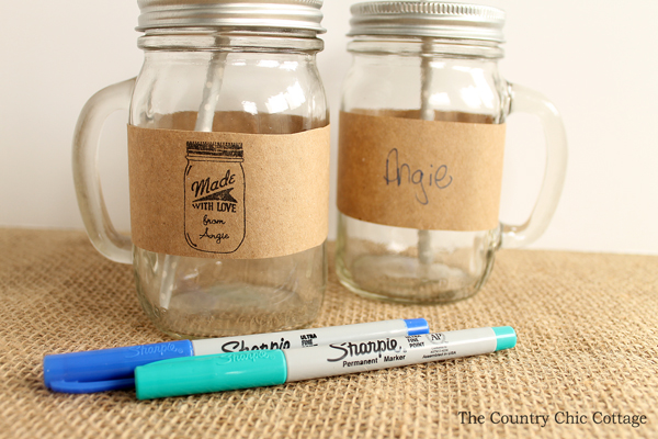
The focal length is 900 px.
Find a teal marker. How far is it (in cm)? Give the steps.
Location: (309, 362)
Endpoints: (135, 382), (513, 336)
Apparent size = √((513 - 135)² + (382 - 336)²) = 381 px
Actual size ≈ 13.7 cm
Depth = focal length · actual size / apparent size = 900 · 13.7 / 381 = 32.4 cm
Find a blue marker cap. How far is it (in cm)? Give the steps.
Location: (106, 367)
Endpoints: (44, 379), (192, 348)
Apparent size = √((192 - 44)² + (379 - 348)²) = 151 px
Actual size ≈ 5.3 cm
Depth = focal length · actual size / apparent size = 900 · 5.3 / 151 = 31.6 cm
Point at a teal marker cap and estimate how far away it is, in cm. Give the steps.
Location: (211, 373)
Endpoints: (135, 382), (285, 364)
Apparent size = √((285 - 135)² + (382 - 364)²) = 151 px
Actual size ≈ 5.3 cm
Depth = focal length · actual size / apparent size = 900 · 5.3 / 151 = 31.6 cm
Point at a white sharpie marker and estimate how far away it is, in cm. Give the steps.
Location: (129, 358)
Endpoints: (44, 374), (426, 322)
Apparent size = √((426 - 44)² + (374 - 322)²) = 386 px
Actual size ≈ 13.6 cm
Depth = focal length · actual size / apparent size = 900 · 13.6 / 386 = 31.7 cm
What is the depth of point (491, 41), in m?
0.38
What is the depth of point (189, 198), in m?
0.34
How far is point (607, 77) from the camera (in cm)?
47.6
